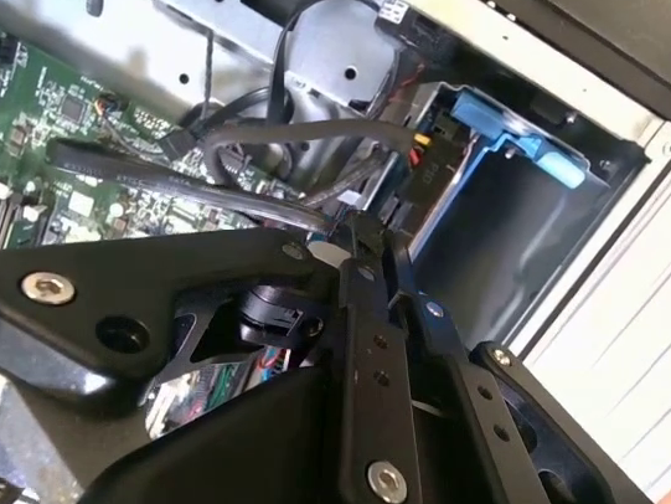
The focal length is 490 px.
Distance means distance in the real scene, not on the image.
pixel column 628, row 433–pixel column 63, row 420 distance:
43.2 centimetres
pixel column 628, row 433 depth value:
37.8 centimetres
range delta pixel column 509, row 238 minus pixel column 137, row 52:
-7.6 centimetres
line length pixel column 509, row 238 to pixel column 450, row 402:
14.9 centimetres
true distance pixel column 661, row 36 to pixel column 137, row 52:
27.0 centimetres
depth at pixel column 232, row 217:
31.3 centimetres
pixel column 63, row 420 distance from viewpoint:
6.5 centimetres
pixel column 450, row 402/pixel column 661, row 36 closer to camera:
Pixel column 450, row 402
